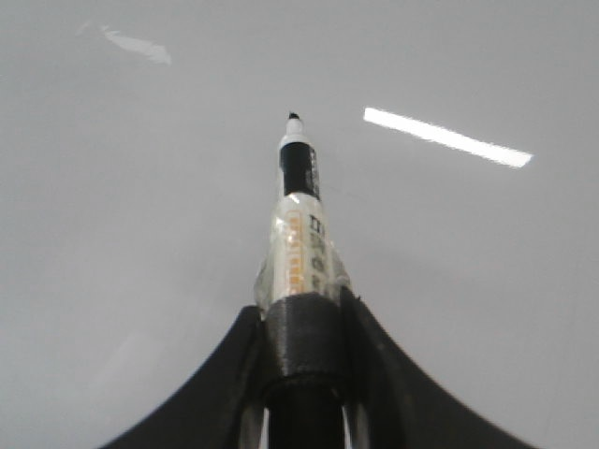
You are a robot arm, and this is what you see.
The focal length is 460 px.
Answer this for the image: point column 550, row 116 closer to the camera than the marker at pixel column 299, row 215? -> No
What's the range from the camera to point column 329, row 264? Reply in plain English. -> From where the picture was taken, point column 329, row 264 is about 12.0 centimetres away.
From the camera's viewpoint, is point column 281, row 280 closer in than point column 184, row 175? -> Yes
